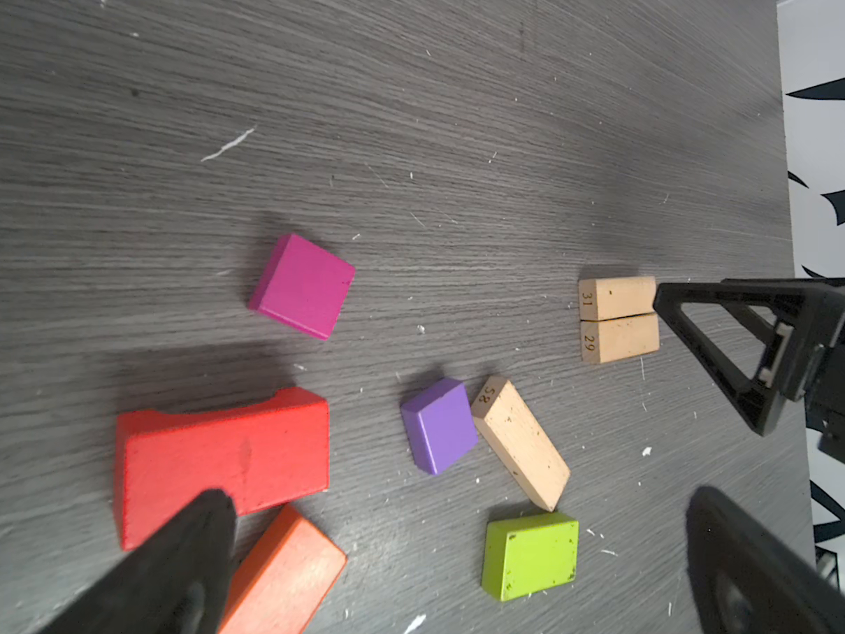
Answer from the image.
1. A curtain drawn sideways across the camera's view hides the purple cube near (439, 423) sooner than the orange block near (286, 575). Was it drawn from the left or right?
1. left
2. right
2.
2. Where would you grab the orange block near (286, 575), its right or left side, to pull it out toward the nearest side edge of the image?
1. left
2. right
1.
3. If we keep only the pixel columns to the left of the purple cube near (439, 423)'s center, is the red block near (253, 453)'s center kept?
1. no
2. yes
2.
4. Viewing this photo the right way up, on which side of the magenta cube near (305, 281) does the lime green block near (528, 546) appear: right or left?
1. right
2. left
1.
